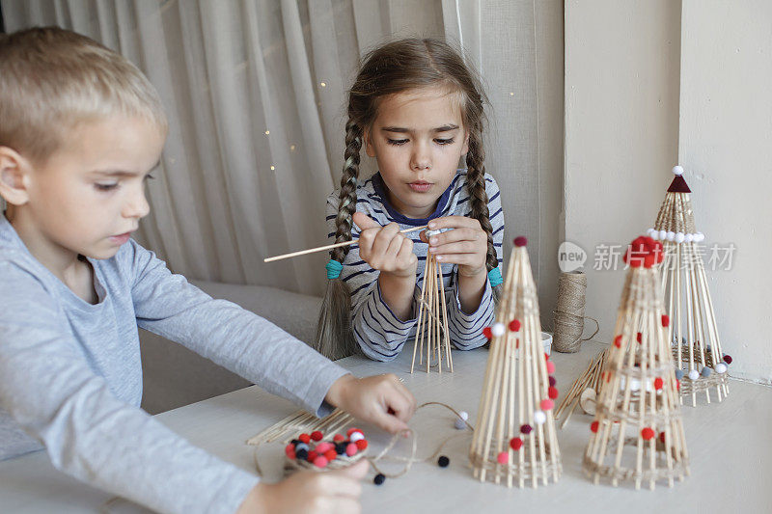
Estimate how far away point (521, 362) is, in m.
0.687
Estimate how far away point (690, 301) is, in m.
0.935
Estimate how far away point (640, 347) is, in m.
0.680
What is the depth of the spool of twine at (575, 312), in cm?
110.9
